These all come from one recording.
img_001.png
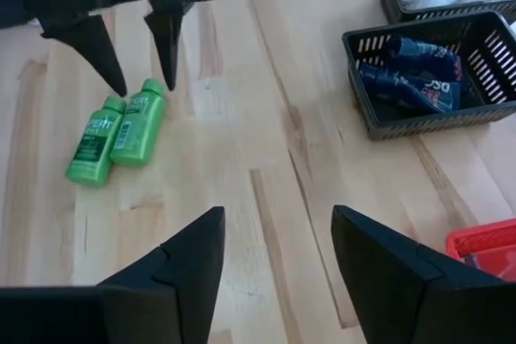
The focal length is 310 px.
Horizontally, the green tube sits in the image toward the left.
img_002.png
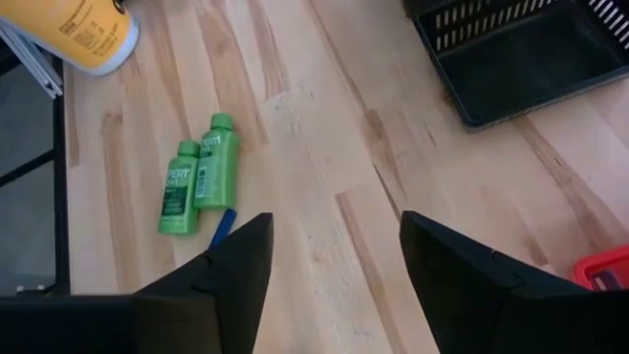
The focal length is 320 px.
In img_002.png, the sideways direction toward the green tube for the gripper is left.
